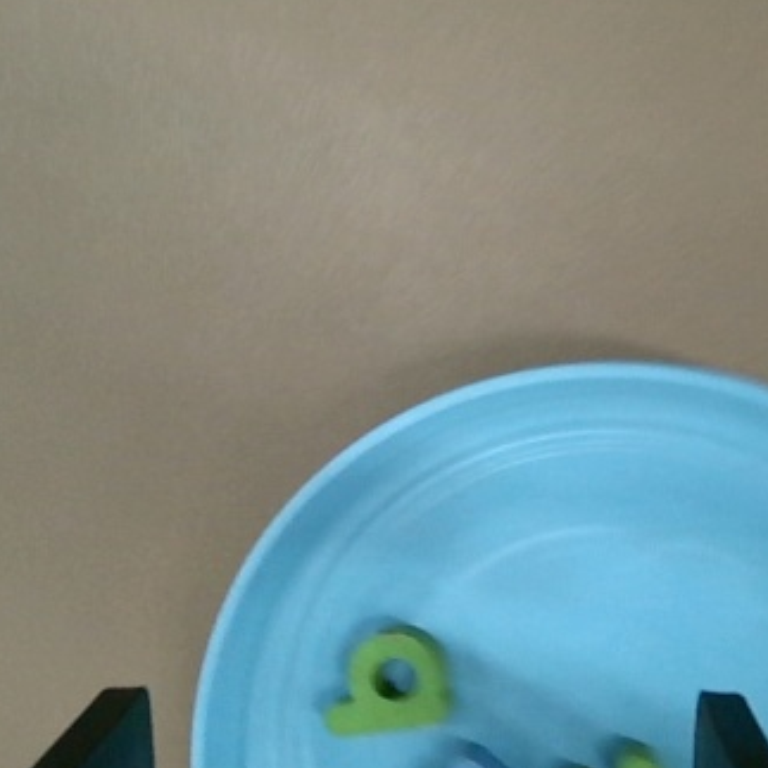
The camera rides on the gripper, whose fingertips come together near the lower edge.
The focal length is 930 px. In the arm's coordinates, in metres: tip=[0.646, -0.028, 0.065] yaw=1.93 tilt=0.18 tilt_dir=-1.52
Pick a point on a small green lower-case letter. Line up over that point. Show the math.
Small green lower-case letter: pixel (395, 671)
Spot straight below the gripper: (483, 638)
Gap right in the picture ≈ -0.023 m
Gap up in the picture ≈ -0.010 m
Picture right, in the arm's axes = (cos(yaw), sin(yaw)) = (cos(1.93), sin(1.93)) = (-0.352, 0.936)
Picture up, in the arm's axes = (-sin(yaw), cos(yaw)) = (-0.936, -0.352)
Move = gap right * picture right + gap up * picture up = -0.023 * (-0.352, 0.936) + (-0.010) * (-0.936, -0.352) = (0.017, -0.018) m
New position = tip + move = (0.646, -0.028) + (0.017, -0.018) = (0.663, -0.046) m
Length of the move = sqrt(0.017^2 + (-0.018)^2) = 0.025 m
Lined up to begin with (within 0.02 m)? 0.025 >= 0.02, so no
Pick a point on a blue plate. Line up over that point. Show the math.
Blue plate: pixel (619, 540)
Spot straight below the gripper: (483, 638)
Gap right in the picture ≈ 0.033 m
Gap up in the picture ≈ 0.025 m
Picture right, in the arm's axes = (cos(yaw), sin(yaw)) = (cos(1.93), sin(1.93)) = (-0.352, 0.936)
Picture up, in the arm's axes = (-sin(yaw), cos(yaw)) = (-0.936, -0.352)
Move = gap right * picture right + gap up * picture up = 0.033 * (-0.352, 0.936) + 0.025 * (-0.936, -0.352) = (-0.035, 0.022) m
New position = tip + move = (0.646, -0.028) + (-0.035, 0.022) = (0.611, -0.006) m
Length of the move = sqrt((-0.035)^2 + 0.022^2) = 0.041 m
Lined up to begin with (within 0.02 m)? 0.041 >= 0.02, so no
